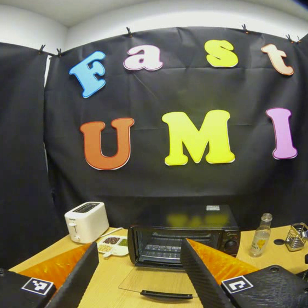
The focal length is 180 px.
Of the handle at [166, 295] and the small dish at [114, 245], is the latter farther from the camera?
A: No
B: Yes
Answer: B: Yes
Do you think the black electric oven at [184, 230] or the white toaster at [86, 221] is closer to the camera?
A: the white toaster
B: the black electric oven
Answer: B: the black electric oven
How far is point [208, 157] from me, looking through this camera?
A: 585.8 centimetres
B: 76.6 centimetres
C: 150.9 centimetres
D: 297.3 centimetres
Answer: B: 76.6 centimetres
